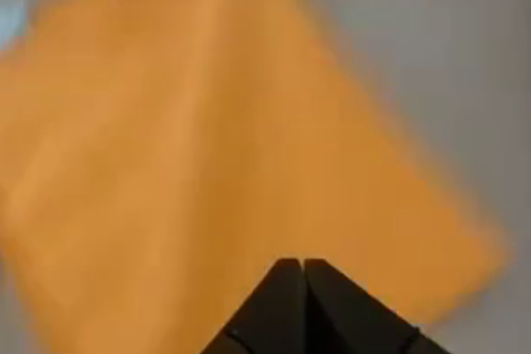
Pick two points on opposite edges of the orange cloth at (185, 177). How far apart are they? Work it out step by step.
True span ≈ 15.1 cm
Opposite edges: (9, 266), (365, 88)
Span in pixels = √((365 − 9)² + (266 − 88)²) = 398 px
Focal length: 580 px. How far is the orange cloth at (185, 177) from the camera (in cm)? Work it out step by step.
Distance = focal length × true span ÷ span in pixels = 580 × 15.1 ÷ 398 = 22.0 cm
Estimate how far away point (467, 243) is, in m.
0.208
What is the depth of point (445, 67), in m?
0.234
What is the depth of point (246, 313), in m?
0.080
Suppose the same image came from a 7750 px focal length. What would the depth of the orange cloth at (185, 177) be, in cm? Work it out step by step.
Distance = focal length × true span ÷ span in pixels = 7750 × 15.1 ÷ 398 = 294.0 cm
